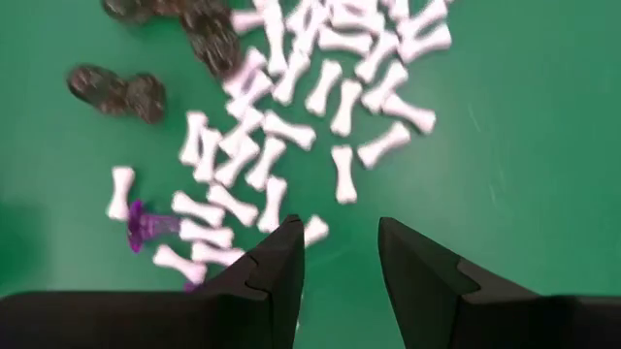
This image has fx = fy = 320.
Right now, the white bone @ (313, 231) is 3.9 centimetres from the gripper tips.
